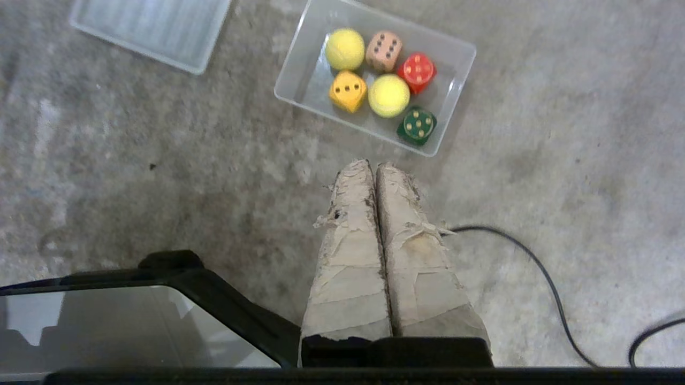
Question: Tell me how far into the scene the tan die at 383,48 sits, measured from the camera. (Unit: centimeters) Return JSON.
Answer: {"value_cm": 53.1}

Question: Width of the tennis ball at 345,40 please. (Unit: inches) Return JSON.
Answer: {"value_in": 2.4}

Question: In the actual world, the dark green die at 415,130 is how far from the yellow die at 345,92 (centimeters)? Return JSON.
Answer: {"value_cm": 12.1}

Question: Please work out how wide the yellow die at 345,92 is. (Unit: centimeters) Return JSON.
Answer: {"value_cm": 5.6}

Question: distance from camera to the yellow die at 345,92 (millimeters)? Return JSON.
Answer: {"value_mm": 533}

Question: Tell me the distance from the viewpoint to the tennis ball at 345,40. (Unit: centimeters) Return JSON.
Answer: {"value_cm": 52.6}

